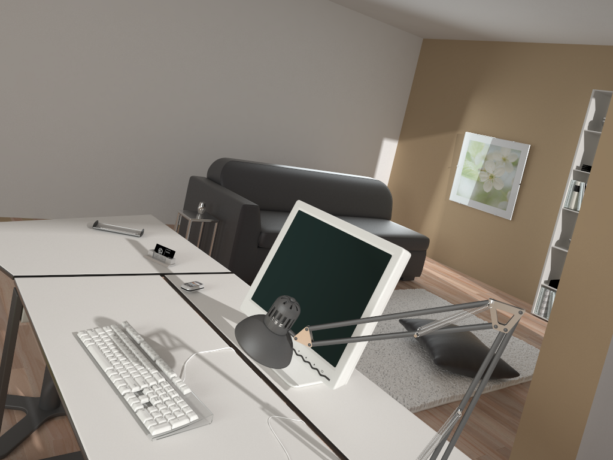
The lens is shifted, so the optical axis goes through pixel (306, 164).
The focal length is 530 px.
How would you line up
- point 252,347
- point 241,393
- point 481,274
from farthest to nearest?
point 481,274, point 241,393, point 252,347

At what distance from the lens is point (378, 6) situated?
553 cm

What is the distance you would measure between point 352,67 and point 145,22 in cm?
250

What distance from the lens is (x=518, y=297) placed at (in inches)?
213

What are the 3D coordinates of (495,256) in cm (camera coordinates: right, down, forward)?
(203, 99, 567)

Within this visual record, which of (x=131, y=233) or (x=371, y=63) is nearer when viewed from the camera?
(x=131, y=233)

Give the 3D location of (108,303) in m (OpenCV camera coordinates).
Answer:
(-0.61, 0.43, 1.63)

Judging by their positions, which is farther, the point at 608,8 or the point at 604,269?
the point at 608,8

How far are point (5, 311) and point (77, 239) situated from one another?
3.59ft

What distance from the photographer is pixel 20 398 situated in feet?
7.00

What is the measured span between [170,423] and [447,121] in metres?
5.72

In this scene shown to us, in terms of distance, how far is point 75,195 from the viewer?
4646mm

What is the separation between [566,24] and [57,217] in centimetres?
475

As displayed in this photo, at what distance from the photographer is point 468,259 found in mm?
5922

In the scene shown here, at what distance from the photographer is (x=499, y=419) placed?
287cm

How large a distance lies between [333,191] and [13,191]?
2.79m

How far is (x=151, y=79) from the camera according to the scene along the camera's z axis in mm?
4825

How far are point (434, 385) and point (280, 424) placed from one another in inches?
82.4

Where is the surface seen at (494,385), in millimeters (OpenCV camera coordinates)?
(1140, 1339, 3201)

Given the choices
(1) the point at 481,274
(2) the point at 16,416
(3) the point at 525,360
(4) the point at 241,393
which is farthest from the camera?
(1) the point at 481,274

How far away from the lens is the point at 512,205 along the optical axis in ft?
18.2

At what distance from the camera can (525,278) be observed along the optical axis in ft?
17.6

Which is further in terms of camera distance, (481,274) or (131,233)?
(481,274)
